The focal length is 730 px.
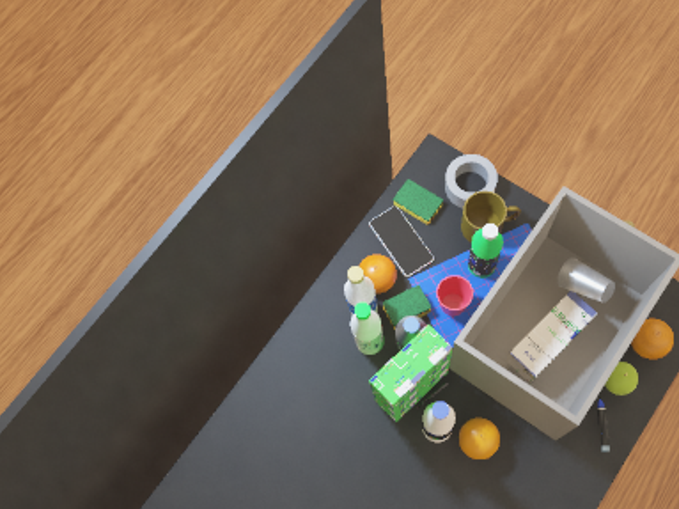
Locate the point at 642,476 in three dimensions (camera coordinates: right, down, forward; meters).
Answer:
(0.862, 0.630, 1.992)

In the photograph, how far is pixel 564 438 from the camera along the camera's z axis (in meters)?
1.430

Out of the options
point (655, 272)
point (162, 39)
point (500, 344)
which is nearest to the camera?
point (655, 272)

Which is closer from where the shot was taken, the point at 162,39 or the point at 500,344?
the point at 500,344

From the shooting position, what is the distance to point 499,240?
1.432m

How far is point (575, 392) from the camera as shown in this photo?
1458mm

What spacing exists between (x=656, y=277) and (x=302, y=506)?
0.843 metres

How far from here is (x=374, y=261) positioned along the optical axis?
1528 millimetres

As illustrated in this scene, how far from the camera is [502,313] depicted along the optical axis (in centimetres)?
153.4

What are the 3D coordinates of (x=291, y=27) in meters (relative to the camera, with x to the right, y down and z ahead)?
(-0.168, -0.811, 2.662)

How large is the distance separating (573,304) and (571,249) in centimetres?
15.4

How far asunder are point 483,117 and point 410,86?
0.277m

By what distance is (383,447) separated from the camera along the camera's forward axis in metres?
1.462

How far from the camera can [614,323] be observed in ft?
4.925

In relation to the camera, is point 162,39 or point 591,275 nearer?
point 591,275

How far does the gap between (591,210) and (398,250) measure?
429 millimetres

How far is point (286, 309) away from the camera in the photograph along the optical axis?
1.958 metres
